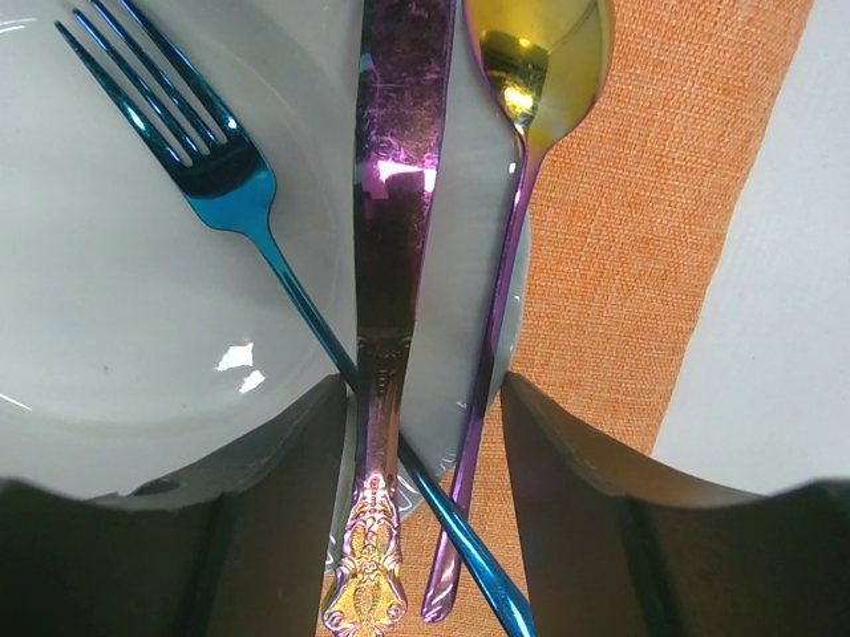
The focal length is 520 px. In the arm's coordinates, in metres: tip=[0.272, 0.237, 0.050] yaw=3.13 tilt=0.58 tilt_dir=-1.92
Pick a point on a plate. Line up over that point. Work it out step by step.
Plate: pixel (154, 341)
Spot straight below the gripper: (411, 364)
Offset right in the picture ≈ -0.075 m
Offset up in the picture ≈ 0.011 m
Picture right, in the arm's axes = (cos(yaw), sin(yaw)) = (cos(3.13), sin(3.13)) = (-1.000, 0.012)
Picture up, in the arm's axes = (-sin(yaw), cos(yaw)) = (-0.012, -1.000)
Move = offset right × picture right + offset up × picture up = -0.075 × (-1.000, 0.012) + 0.011 × (-0.012, -1.000) = (0.075, -0.012) m
Goal = tip + move = (0.272, 0.237) + (0.075, -0.012) = (0.347, 0.225) m
Length of the move = √(0.075² + (-0.012)²) = 0.076 m
Lined up before the move (within 0.02 m)? 0.076 ≥ 0.02, so no
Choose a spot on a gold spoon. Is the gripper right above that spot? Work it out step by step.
Gold spoon: pixel (541, 49)
Spot straight below the gripper: (411, 364)
Offset right in the picture ≈ 0.027 m
Offset up in the picture ≈ 0.086 m
Picture right, in the arm's axes = (cos(yaw), sin(yaw)) = (cos(3.13), sin(3.13)) = (-1.000, 0.012)
Picture up, in the arm's axes = (-sin(yaw), cos(yaw)) = (-0.012, -1.000)
Move = offset right × picture right + offset up × picture up = 0.027 × (-1.000, 0.012) + 0.086 × (-0.012, -1.000) = (-0.028, -0.086) m
Goal = tip + move = (0.272, 0.237) + (-0.028, -0.086) = (0.244, 0.151) m
Length of the move = √((-0.028)² + (-0.086)²) = 0.090 m
Lined up (within 0.02 m)? 0.090 ≥ 0.02, so no
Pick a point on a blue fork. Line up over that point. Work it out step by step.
Blue fork: pixel (229, 185)
Spot straight below the gripper: (411, 364)
Offset right in the picture ≈ -0.049 m
Offset up in the picture ≈ 0.055 m
Picture right, in the arm's axes = (cos(yaw), sin(yaw)) = (cos(3.13), sin(3.13)) = (-1.000, 0.012)
Picture up, in the arm's axes = (-sin(yaw), cos(yaw)) = (-0.012, -1.000)
Move = offset right × picture right + offset up × picture up = -0.049 × (-1.000, 0.012) + 0.055 × (-0.012, -1.000) = (0.048, -0.056) m
Goal = tip + move = (0.272, 0.237) + (0.048, -0.056) = (0.320, 0.181) m
Length of the move = √(0.048² + (-0.056)²) = 0.074 m
Lined up before the move (within 0.02 m)? 0.074 ≥ 0.02, so no
